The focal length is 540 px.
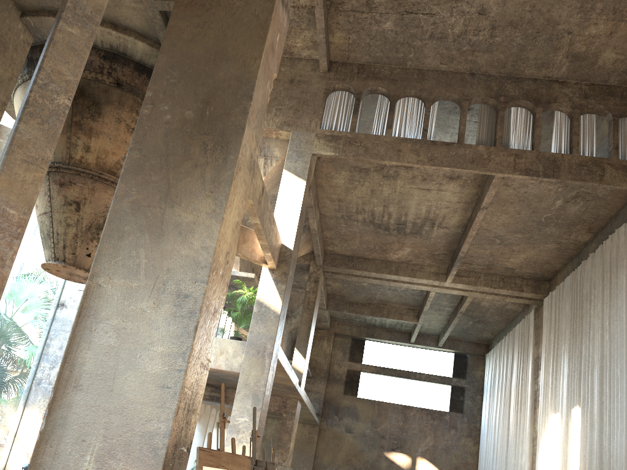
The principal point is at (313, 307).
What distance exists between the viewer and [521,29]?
11.9 m

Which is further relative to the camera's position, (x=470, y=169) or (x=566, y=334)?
(x=566, y=334)

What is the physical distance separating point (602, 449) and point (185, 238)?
12059 mm

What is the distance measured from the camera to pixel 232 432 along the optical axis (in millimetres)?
11083

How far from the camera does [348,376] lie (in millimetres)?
28185

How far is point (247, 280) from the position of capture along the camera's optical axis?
14682mm

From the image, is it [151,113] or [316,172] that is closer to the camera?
[151,113]

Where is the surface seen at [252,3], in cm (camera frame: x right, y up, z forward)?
(-64, 320, 565)

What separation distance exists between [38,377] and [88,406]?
8418mm

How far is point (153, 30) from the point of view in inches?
268

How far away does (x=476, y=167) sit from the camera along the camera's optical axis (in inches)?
495

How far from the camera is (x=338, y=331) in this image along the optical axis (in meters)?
28.6

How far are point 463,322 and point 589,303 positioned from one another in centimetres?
1044

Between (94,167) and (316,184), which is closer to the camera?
(94,167)

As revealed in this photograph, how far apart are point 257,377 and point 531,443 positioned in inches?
460

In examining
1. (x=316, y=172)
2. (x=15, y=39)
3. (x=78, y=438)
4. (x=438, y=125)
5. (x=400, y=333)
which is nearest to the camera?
(x=78, y=438)

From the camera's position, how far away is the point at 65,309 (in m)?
12.2

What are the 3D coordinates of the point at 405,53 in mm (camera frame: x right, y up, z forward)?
(2240, 6223, 13166)

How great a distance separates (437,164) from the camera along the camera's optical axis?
12.7m

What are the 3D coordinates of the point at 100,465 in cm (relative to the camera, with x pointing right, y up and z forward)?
(-170, -126, 429)

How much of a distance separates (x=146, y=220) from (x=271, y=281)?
713cm

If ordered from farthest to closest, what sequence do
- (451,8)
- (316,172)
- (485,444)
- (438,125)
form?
(485,444) > (438,125) > (316,172) > (451,8)

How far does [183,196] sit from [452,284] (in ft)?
52.0
